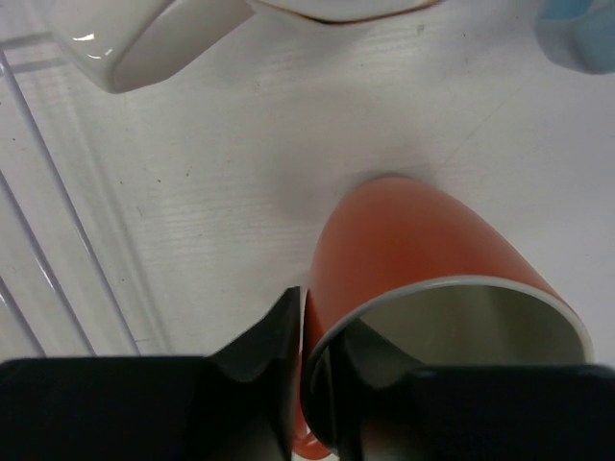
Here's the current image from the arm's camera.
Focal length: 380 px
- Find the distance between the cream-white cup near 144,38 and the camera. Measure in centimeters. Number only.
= 8.0
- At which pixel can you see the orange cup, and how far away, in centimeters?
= 413,250, 10.0 centimetres
